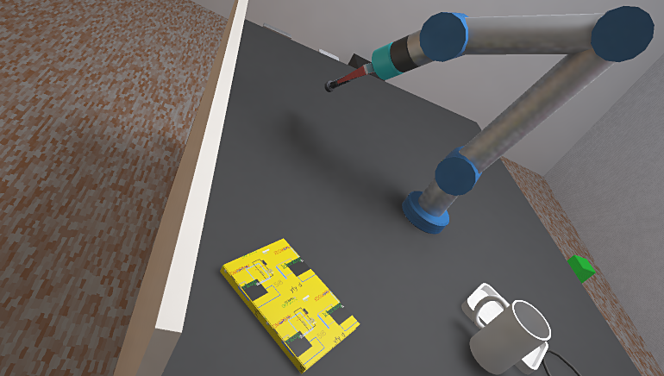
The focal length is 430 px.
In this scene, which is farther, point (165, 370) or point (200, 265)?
point (200, 265)

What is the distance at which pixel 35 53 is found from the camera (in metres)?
2.22

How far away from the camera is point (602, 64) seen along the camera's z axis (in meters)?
0.72

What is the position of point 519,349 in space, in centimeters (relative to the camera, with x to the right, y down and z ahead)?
(29.9, 25.8, 68.6)

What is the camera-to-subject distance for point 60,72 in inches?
86.73

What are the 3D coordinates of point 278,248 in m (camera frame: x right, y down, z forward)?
(-0.085, 0.098, 0.695)

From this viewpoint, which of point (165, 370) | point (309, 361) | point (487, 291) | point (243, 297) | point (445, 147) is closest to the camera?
point (165, 370)

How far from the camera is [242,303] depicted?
0.60 meters

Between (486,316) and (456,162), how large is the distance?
0.30 metres

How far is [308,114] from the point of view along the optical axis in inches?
44.07

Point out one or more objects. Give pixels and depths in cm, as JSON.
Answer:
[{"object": "book", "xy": [290, 302], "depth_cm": 62.6}, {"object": "mug", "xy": [507, 335], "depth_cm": 69.0}]

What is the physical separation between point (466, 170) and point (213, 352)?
22.99 inches

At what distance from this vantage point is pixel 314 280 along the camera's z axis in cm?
67.8

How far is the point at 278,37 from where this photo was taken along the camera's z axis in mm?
1426

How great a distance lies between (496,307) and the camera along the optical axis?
0.87m

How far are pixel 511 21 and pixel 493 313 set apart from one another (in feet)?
1.78

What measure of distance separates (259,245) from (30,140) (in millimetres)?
1598

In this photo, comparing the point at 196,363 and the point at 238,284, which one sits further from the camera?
the point at 238,284
